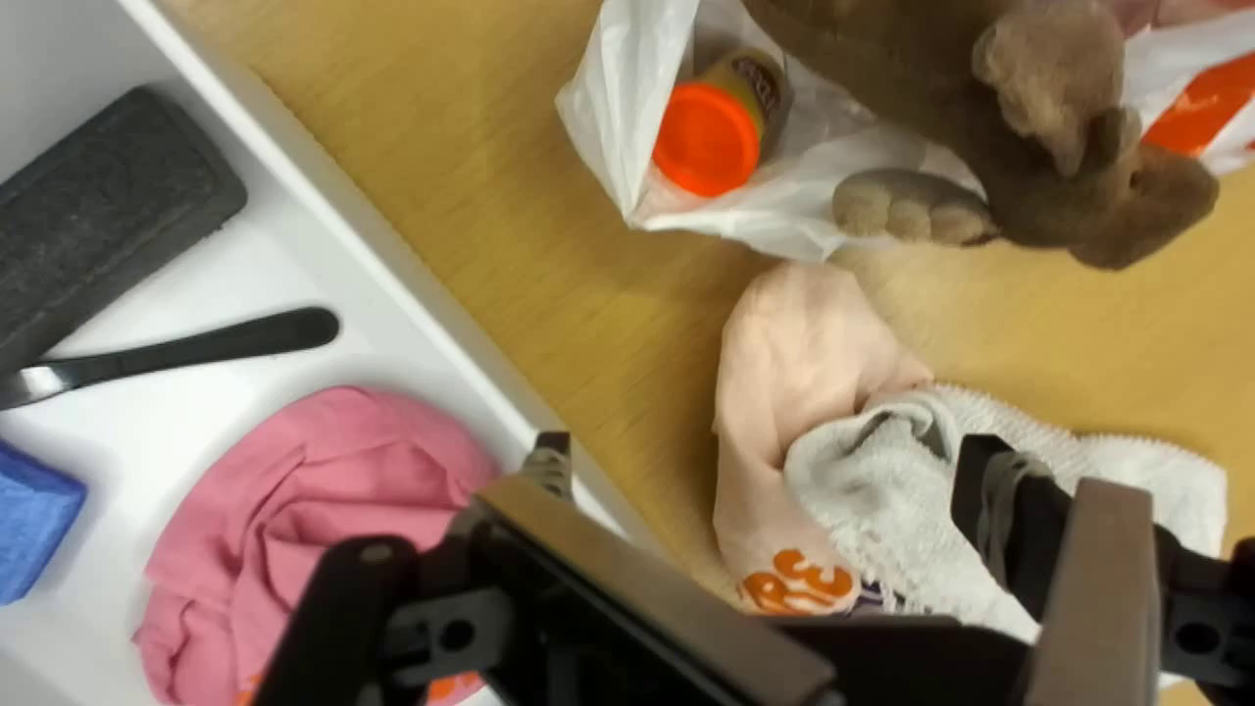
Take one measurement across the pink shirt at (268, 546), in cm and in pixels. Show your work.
Actual size ≈ 17.8 cm
Edges: (139, 650), (441, 409)
Apparent size = √((441 - 139)² + (650 - 409)²) = 386 px
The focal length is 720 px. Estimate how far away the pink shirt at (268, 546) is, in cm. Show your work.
Depth = focal length · actual size / apparent size = 720 · 17.8 / 386 = 33.2 cm
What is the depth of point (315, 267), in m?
0.325
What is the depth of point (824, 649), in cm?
8.9
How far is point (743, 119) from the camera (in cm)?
28.9
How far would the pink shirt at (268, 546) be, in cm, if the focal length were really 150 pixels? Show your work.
Depth = focal length · actual size / apparent size = 150 · 17.8 / 386 = 6.9 cm
